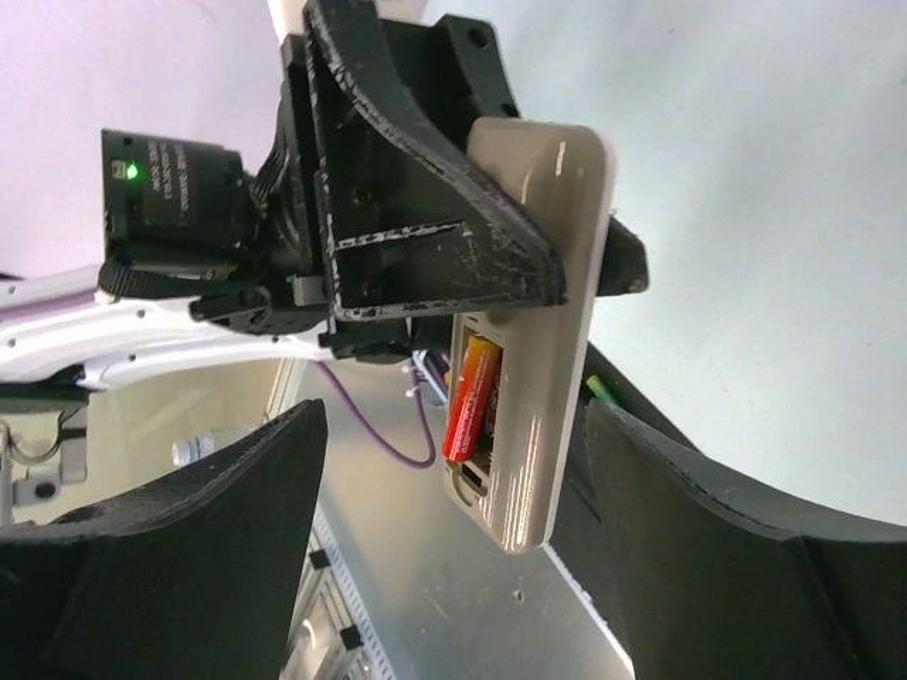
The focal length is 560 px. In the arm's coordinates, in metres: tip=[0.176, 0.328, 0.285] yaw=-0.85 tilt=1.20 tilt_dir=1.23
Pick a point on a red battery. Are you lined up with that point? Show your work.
Red battery: pixel (483, 354)
Going straight down, the gripper lands at: (507, 403)
Gap right in the picture ≈ -0.007 m
Gap up in the picture ≈ 0.014 m
Picture right, in the arm's axes = (cos(yaw), sin(yaw)) = (cos(-0.85), sin(-0.85)) = (0.660, -0.751)
Picture up, in the arm's axes = (-sin(yaw), cos(yaw)) = (0.751, 0.660)
Move = gap right × picture right + gap up × picture up = -0.007 × (0.660, -0.751) + 0.014 × (0.751, 0.660) = (0.006, 0.014) m
New position = tip + move = (0.176, 0.328) + (0.006, 0.014) = (0.182, 0.342) m
Length of the move = √(0.006² + 0.014²) = 0.015 m
Lined up (within 0.02 m)? 0.015 < 0.02, so yes
